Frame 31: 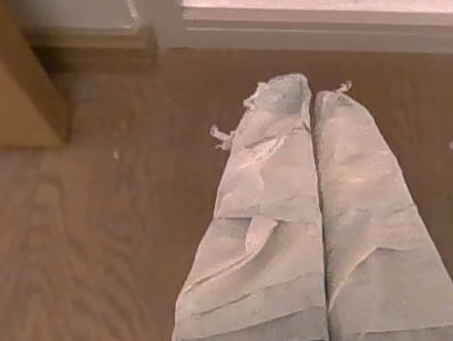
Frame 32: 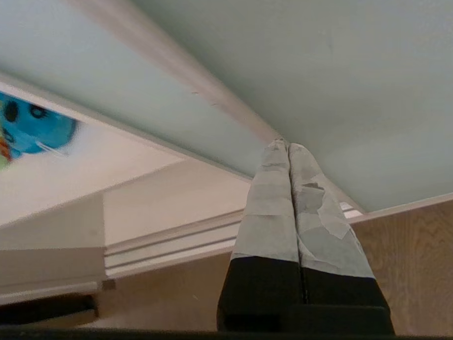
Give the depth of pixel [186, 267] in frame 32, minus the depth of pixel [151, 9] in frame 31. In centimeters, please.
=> 32.7cm
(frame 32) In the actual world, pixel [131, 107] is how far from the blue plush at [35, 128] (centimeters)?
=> roughly 41.1cm
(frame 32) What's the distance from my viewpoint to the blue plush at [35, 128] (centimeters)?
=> roughly 53.7cm
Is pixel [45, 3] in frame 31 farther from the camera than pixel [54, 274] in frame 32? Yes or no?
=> no
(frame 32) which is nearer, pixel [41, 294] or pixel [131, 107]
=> pixel [131, 107]
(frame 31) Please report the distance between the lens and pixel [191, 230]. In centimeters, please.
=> roughly 74.9cm
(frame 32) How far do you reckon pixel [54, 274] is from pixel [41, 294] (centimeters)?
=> roughly 10.1cm
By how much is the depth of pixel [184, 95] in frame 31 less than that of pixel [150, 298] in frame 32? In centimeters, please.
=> 30.5cm
